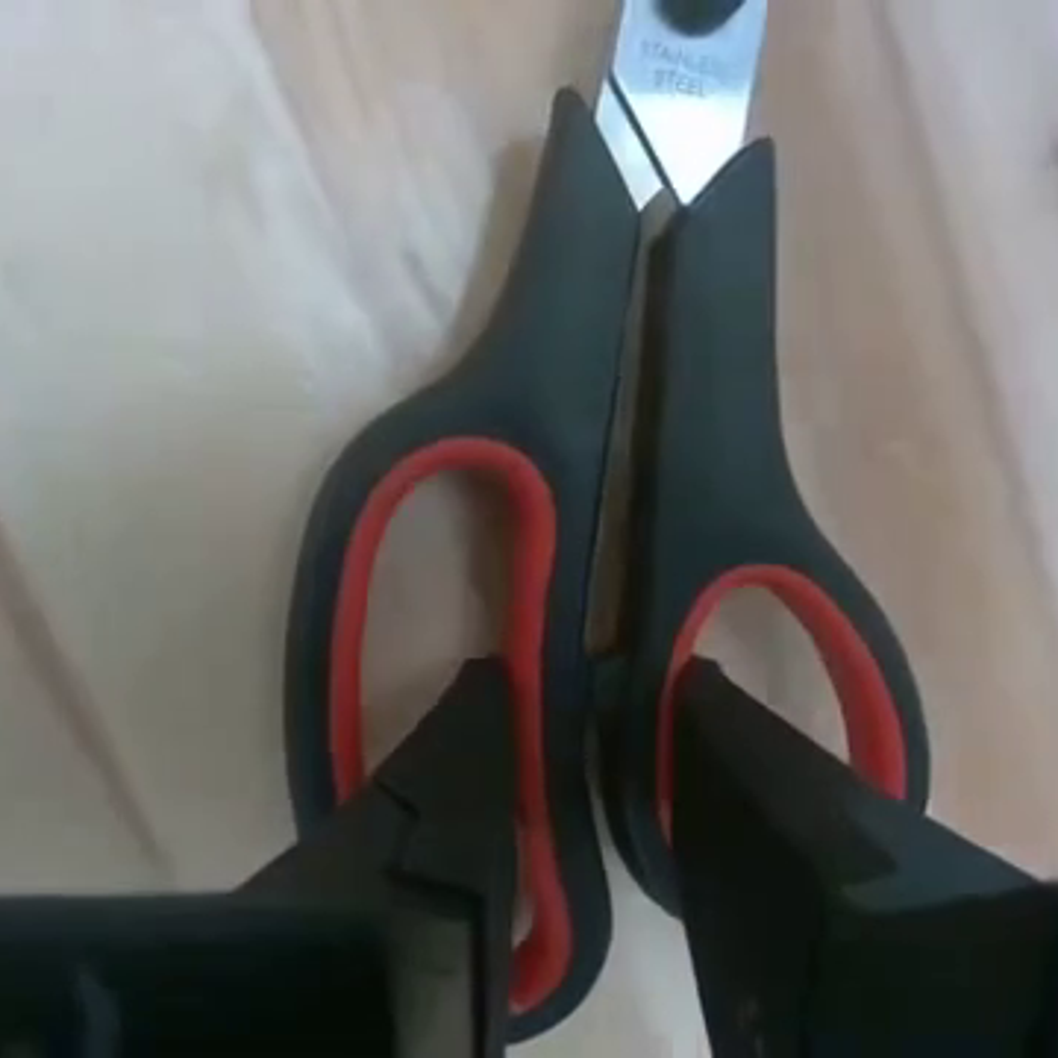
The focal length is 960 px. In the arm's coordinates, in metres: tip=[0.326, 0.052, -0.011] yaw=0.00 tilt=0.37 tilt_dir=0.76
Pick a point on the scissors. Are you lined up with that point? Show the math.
Scissors: pixel (606, 559)
Going straight down, the gripper lands at: (580, 693)
Gap right in the picture ≈ 0.002 m
Gap up in the picture ≈ 0.016 m
Picture right, in the arm's axes = (cos(yaw), sin(yaw)) = (cos(0.00), sin(0.00)) = (1.000, 0.000)
Picture up, in the arm's axes = (-sin(yaw), cos(yaw)) = (0.000, 1.000)
Move = gap right × picture right + gap up × picture up = 0.002 × (1.000, 0.000) + 0.016 × (0.000, 1.000) = (0.002, 0.016) m
New position = tip + move = (0.326, 0.052) + (0.002, 0.016) = (0.328, 0.068) m
Length of the move = √(0.002² + 0.016²) = 0.016 m
Lined up (within 0.02 m)? 0.016 < 0.02, so yes
